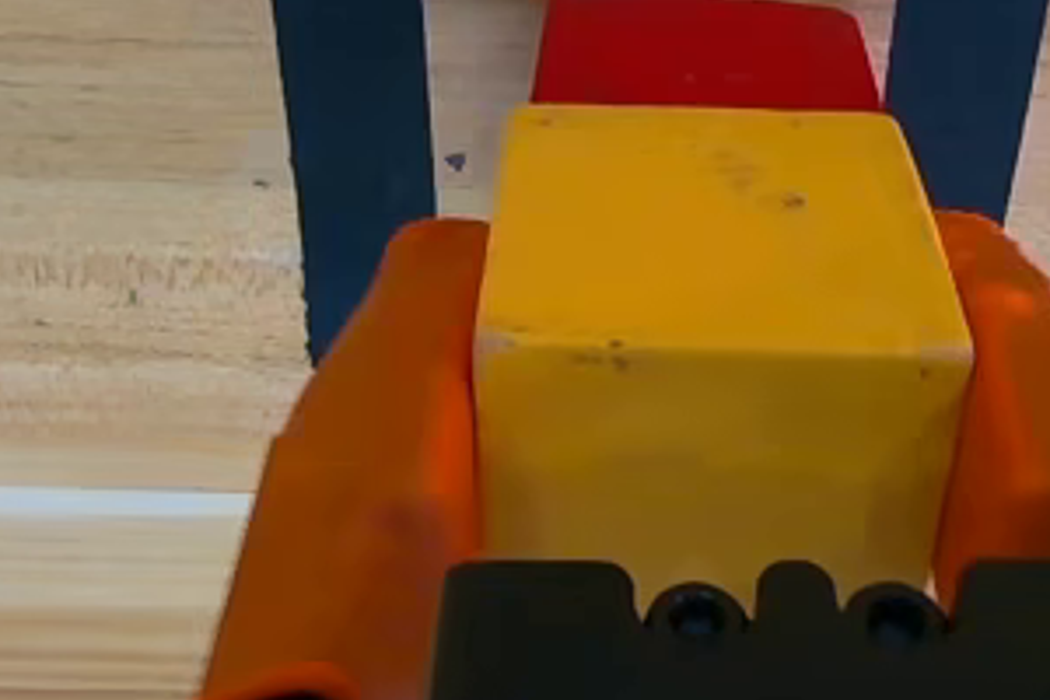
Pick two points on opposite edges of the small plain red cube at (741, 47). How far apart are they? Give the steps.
True size ≈ 4.1 cm
Endpoints: (545, 43), (867, 50)
Size in the image = √((867 - 545)² + (50 - 43)²) = 322 px
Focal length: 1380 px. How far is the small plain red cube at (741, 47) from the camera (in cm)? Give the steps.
Distance = focal length · true size / size in the image = 1380 · 4.1 / 322 = 17.6 cm
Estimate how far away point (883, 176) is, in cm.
13.2
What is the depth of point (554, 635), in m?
0.079
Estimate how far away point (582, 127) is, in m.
0.136
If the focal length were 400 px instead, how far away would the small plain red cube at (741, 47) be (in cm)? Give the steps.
Distance = focal length · true size / size in the image = 400 · 4.1 / 322 = 5.1 cm
